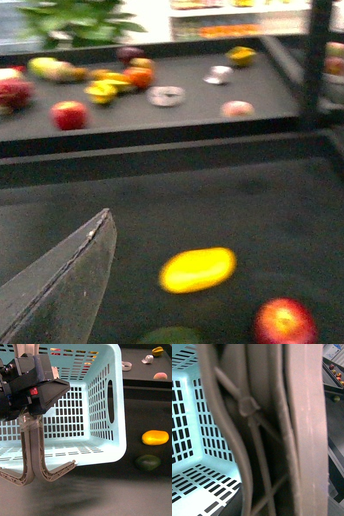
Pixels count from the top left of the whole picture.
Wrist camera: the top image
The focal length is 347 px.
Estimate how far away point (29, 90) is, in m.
1.15
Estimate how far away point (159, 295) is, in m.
0.56
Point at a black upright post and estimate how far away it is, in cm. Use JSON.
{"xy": [325, 31], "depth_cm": 73.0}
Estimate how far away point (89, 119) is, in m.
1.06
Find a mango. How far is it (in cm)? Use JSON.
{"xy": [197, 268], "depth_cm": 55.7}
